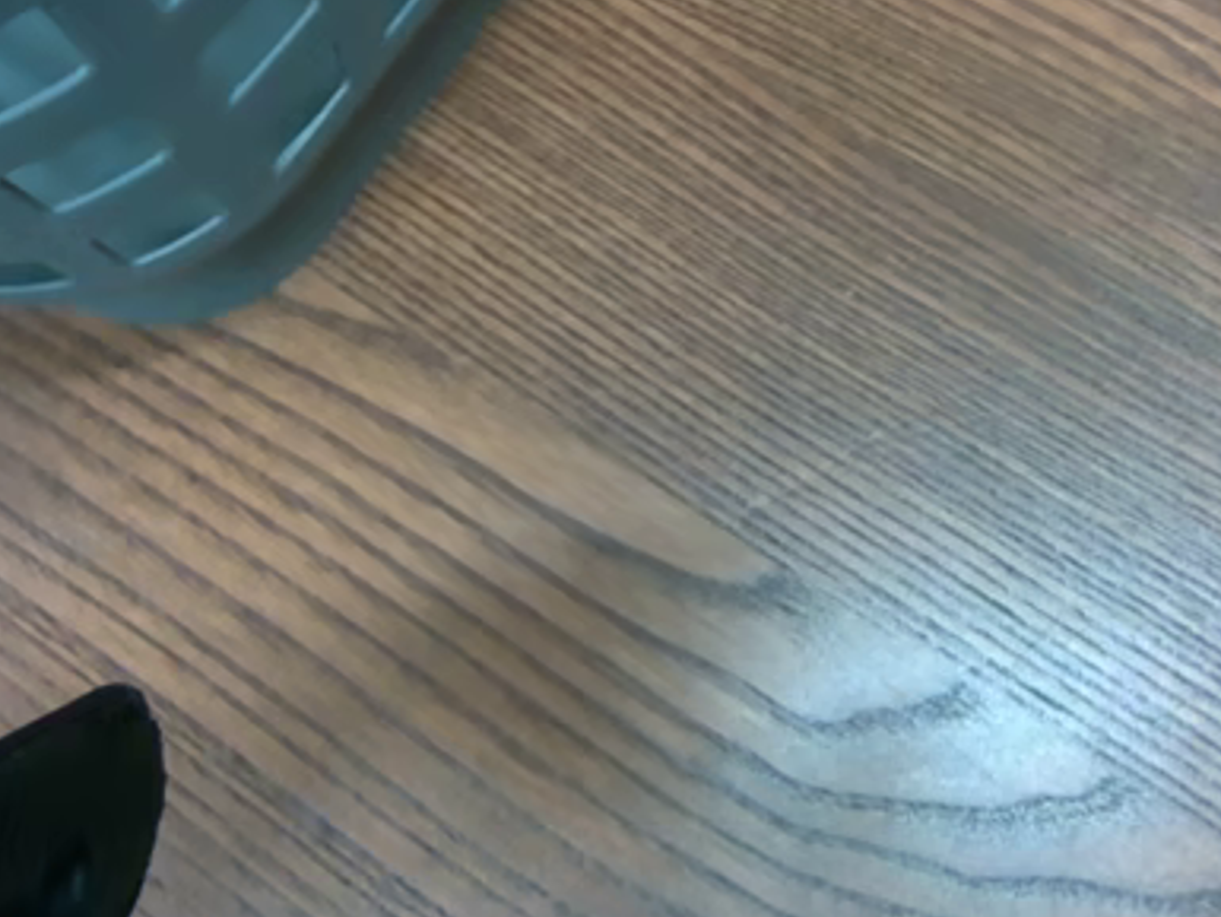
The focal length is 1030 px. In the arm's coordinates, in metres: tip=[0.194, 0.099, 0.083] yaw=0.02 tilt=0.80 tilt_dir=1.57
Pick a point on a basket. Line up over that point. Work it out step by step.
Basket: pixel (68, 68)
Going straight down, the gripper lands at: (673, 748)
Offset right in the image ≈ -0.073 m
Offset up in the image ≈ 0.076 m
Image right, in the arm's axes = (cos(yaw), sin(yaw)) = (cos(0.02), sin(0.02)) = (1.000, 0.020)
Image up, in the arm's axes = (-sin(yaw), cos(yaw)) = (-0.020, 1.000)
Move = offset right × image right + offset up × image up = -0.073 × (1.000, 0.020) + 0.076 × (-0.020, 1.000) = (-0.075, 0.075) m
New position = tip + move = (0.194, 0.099) + (-0.075, 0.075) = (0.119, 0.174) m
Distance to move = √((-0.075)² + 0.075²) = 0.106 m
Already lined up (within 0.02 m)? 0.106 ≥ 0.02, so no
